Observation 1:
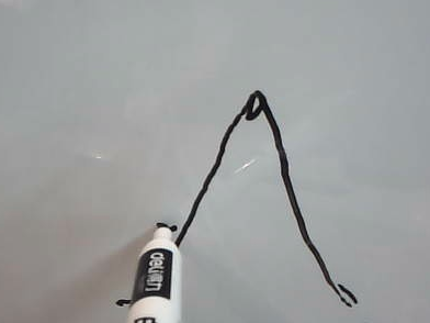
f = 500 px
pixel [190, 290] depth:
7.6 inches
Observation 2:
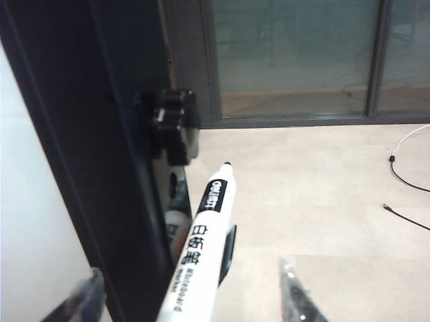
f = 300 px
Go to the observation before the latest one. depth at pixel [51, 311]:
8.5 inches
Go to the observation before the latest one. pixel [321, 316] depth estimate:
7.1 inches
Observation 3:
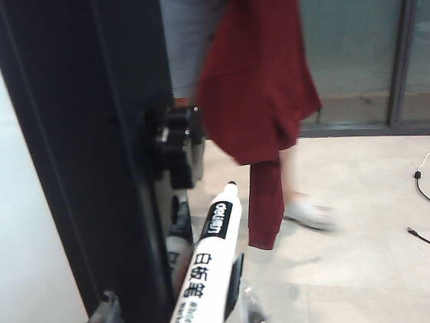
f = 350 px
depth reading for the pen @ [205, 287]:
4.1 inches
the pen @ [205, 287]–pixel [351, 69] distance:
79.1 inches
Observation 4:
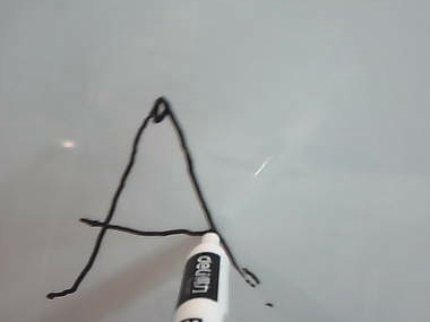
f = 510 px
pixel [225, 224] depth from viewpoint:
7.6 inches
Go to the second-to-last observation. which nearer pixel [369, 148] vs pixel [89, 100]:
pixel [89, 100]
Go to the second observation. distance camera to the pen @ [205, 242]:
4.2 inches
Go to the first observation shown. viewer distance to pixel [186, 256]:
7.4 inches
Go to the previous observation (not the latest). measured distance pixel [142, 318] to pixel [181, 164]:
2.0 inches
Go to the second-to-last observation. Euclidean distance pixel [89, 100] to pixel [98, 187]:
0.8 inches
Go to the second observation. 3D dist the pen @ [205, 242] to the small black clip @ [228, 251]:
0.4 inches
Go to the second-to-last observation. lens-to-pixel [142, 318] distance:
4.1 inches
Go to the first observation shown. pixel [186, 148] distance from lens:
6.7 inches
